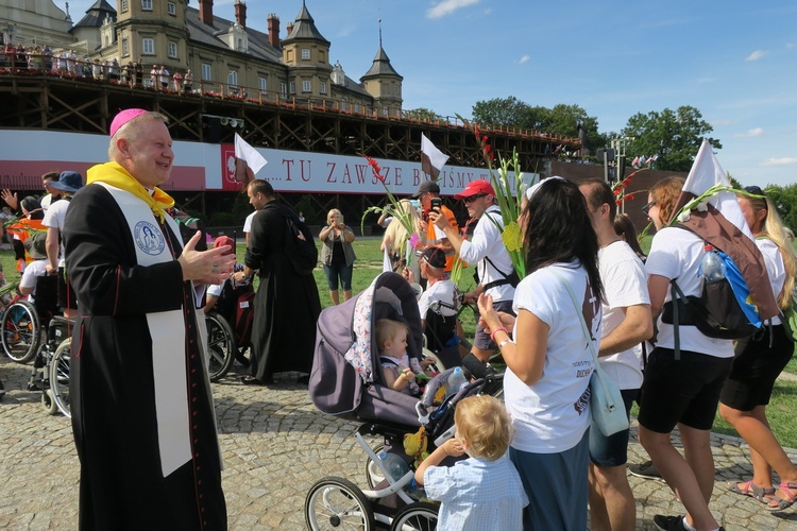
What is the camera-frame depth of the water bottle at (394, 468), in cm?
289.1
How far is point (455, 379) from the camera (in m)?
3.074
